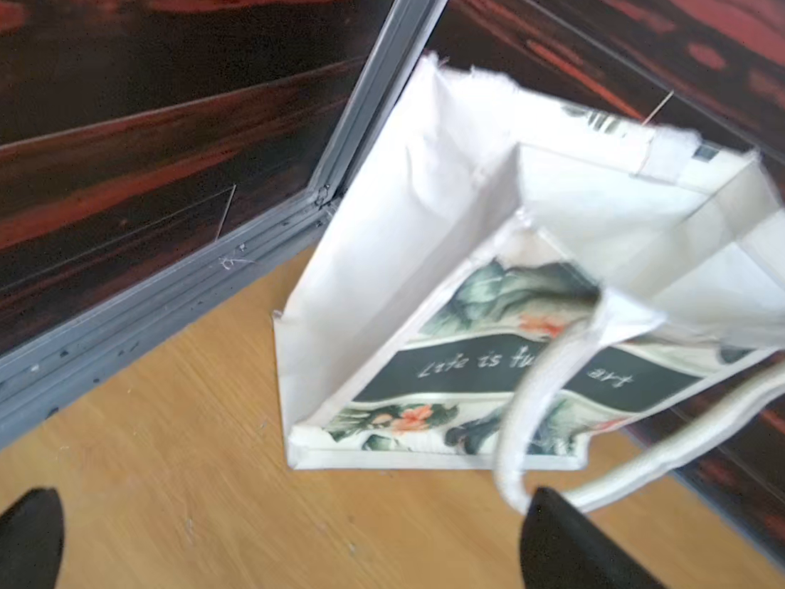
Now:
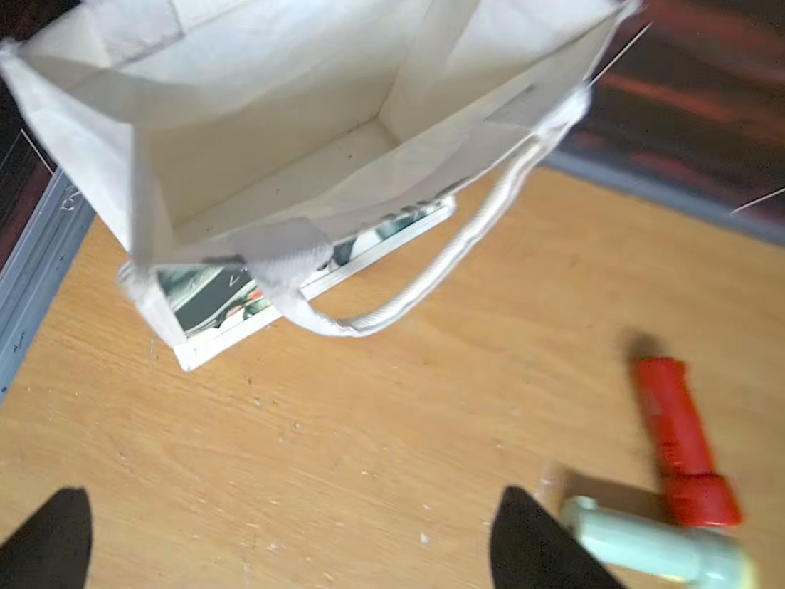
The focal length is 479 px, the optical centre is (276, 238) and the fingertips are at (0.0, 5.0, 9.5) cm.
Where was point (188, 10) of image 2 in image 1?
[521, 128]
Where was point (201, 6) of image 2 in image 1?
[525, 131]
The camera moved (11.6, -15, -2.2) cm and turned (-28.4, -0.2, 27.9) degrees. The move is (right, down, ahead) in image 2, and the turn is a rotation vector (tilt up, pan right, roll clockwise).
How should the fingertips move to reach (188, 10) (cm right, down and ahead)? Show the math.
Same point in image 1: (521, 128)
Lens distortion: small
With the camera's turn undone = (521, 128) rotated by (28.4, 0.2, -27.9) degrees = (435, -339)
Shift in y = -339 - 10 = -349 px
Pixels from centre = -339 - 238 = -577 px
Depth = (focal length * move down - pixels from centre * move ahead) / shift = (479 * (-15) - (-577) * (-2.2)) / (-349) = (-7185 - 1269.4) / (-349) = -8454.4 / (-349) = 24.2 cm
Right of the camera ≈ -4.4 cm
Down from the camera ≈ -10.8 cm
From the fingertips = (right, down, depth) - fingertips = (-4.4, -10.8, 24.2) - (0.0, 5.0, 9.5) = (-4.4, -15.8, 14.7) cm
Between the fingers? no
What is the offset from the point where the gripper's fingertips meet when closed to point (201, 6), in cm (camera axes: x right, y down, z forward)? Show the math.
Same point in image 1: (525, 131)
Lens distortion: small
With the camera's turn undone = (525, 131) rotated by (28.4, 0.2, -27.9) degrees = (441, -337)
Shift in y = -337 - 6 = -343 px
Pixels from centre = -337 - 238 = -575 px
Depth = (focal length * move down - pixels from centre * move ahead) / shift = (479 * (-15) - (-575) * (-2.2)) / (-343) = (-7185 - 1265) / (-343) = -8450 / (-343) = 24.6 cm
Right of the camera ≈ -3.9 cm
Down from the camera ≈ -11.2 cm
From the fingertips = (right, down, depth) - fingertips = (-3.9, -11.2, 24.6) - (0.0, 5.0, 9.5) = (-3.9, -16.2, 15.1) cm
Between the fingers? no
